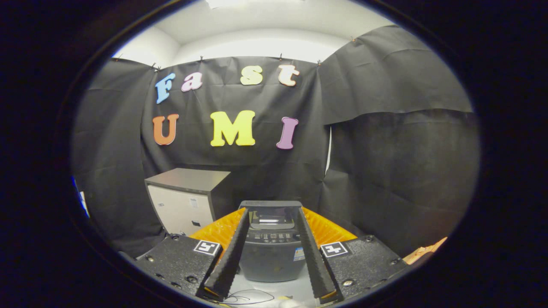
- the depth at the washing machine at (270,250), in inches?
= 17.1
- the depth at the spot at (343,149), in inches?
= 36.2
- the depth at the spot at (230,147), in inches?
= 41.0
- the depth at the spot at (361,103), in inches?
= 25.3
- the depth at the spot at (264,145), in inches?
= 42.9
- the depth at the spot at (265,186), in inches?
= 44.9
